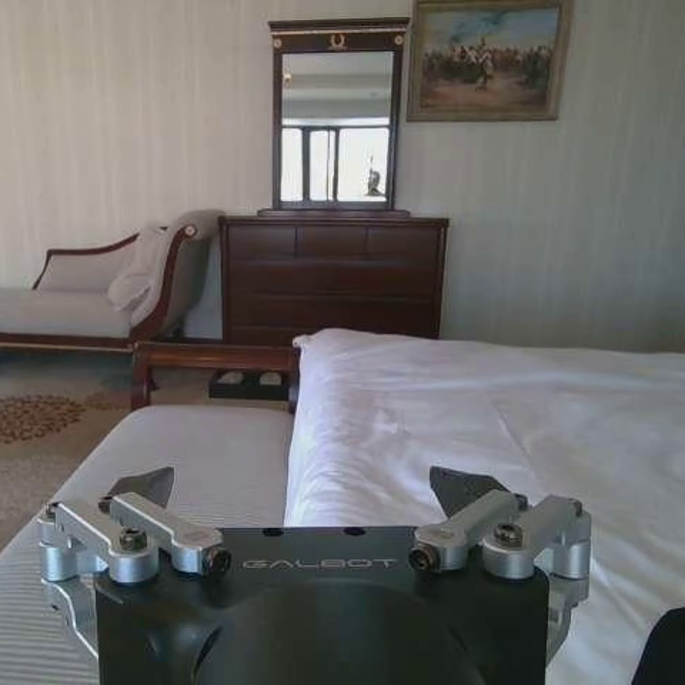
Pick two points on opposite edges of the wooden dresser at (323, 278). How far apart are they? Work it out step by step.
Real size ~ 114.8 cm
Opposite edges: (223, 278), (441, 278)
Size in pixels = 441 - 223 = 218 px
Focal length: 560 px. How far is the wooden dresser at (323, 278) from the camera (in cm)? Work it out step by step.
Depth = focal length * real size / size in pixels = 560 * 114.8 / 218 = 294.9 cm
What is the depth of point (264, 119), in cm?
325.0
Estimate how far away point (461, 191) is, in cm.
324.0
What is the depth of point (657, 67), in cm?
297.0
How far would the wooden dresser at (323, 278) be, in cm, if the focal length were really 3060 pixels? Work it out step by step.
Depth = focal length * real size / size in pixels = 3060 * 114.8 / 218 = 1611.4 cm
